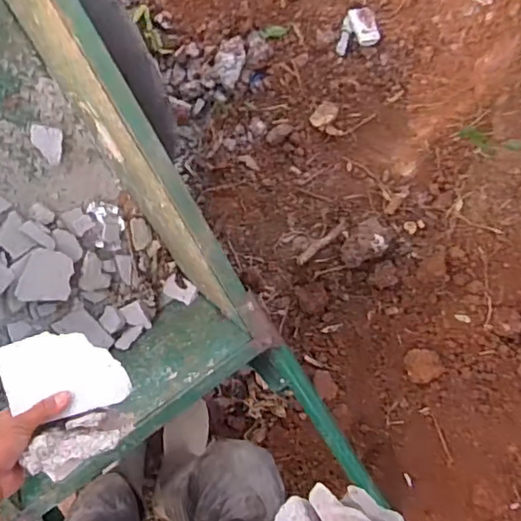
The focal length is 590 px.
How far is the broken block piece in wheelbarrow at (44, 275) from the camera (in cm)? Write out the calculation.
Opposite edges: (14, 288), (71, 287)
Physical size ≈ 11.2 cm
Apparent size = √((71 - 14)² + (288 - 287)²) = 57 px
Depth = focal length · physical size / apparent size = 590 · 11.2 / 57 = 115.9 cm
